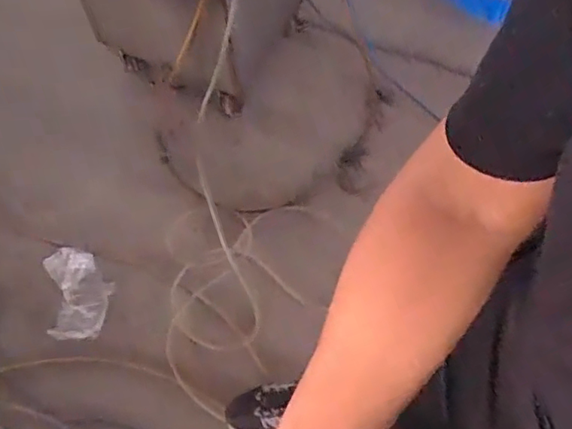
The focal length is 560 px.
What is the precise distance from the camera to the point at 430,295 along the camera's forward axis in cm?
37.3

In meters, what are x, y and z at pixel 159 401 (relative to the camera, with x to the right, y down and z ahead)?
(-0.298, 0.442, 1.309)

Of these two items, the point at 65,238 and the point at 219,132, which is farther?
the point at 219,132

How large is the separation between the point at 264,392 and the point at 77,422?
467 millimetres

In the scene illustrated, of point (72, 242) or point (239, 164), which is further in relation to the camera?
point (239, 164)

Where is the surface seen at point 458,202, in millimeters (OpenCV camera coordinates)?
(109, -8, 356)

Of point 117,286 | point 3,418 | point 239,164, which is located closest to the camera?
point 3,418

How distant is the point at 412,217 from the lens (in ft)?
1.184

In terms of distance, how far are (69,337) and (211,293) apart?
1.290ft

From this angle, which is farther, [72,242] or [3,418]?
[72,242]

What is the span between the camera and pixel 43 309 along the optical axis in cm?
150.1

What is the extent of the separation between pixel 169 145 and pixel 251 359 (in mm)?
765

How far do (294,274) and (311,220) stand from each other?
0.509 feet

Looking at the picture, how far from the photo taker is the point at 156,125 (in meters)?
1.707

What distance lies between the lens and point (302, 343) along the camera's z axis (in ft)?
4.721

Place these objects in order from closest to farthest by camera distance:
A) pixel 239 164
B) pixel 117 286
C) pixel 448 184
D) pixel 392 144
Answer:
1. pixel 448 184
2. pixel 117 286
3. pixel 392 144
4. pixel 239 164

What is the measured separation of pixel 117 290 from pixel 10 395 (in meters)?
0.358

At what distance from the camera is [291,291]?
1.469 meters

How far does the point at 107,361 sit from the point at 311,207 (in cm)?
65.8

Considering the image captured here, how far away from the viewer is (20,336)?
1483 millimetres

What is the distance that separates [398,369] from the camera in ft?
1.252

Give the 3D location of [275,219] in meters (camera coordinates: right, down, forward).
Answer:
(-0.030, 0.013, 1.507)

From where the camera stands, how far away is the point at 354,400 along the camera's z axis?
37.9cm
